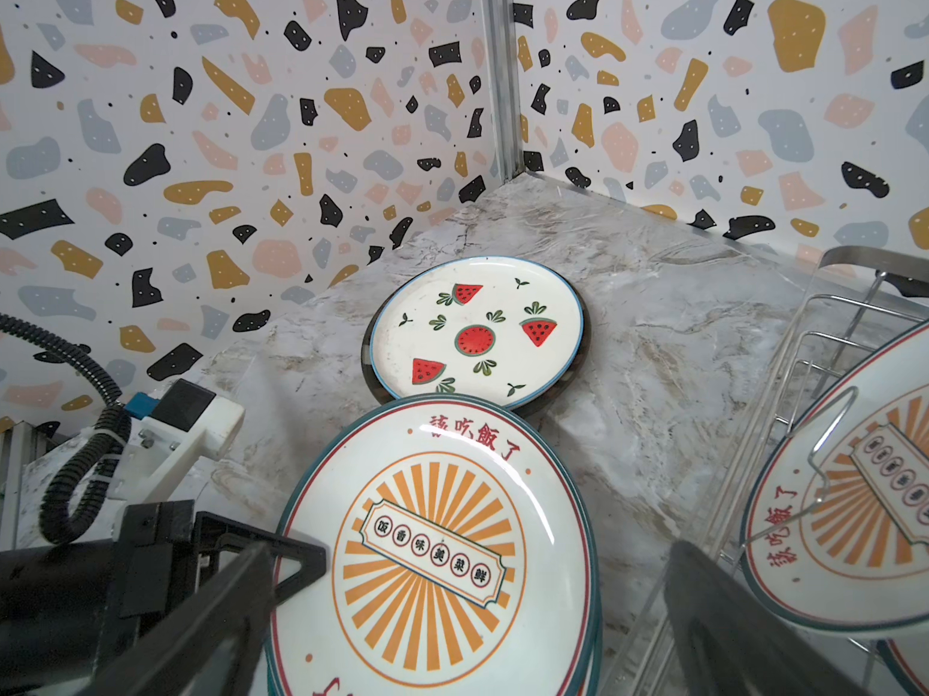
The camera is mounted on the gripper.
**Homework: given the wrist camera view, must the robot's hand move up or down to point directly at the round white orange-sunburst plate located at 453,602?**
Down, toward the round white orange-sunburst plate located at 453,602.

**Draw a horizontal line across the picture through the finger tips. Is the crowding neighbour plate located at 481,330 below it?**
No.

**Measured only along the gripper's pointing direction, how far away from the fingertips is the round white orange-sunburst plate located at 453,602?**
I'd say 93 mm.

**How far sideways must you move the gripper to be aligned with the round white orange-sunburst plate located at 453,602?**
9 mm left, roughly.

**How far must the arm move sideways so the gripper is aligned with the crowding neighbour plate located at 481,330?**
Maybe 15 mm right.

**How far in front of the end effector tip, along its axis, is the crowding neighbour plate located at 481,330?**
The crowding neighbour plate located at 481,330 is 298 mm ahead.

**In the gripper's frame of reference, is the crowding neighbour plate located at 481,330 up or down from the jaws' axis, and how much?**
The up/down move of the end effector in its own frame that lines it up with the crowding neighbour plate located at 481,330 is 90 mm down.

